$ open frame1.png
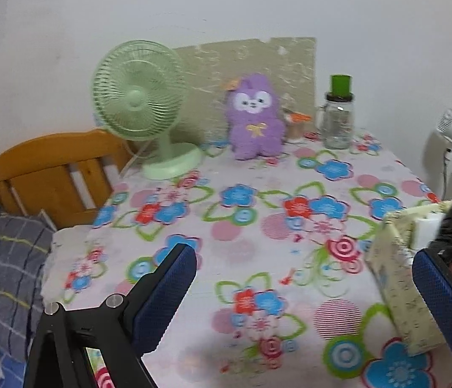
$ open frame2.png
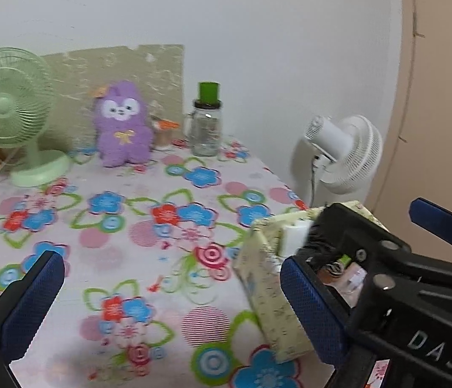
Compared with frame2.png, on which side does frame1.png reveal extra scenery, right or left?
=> left
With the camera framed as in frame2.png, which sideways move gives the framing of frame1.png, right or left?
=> left
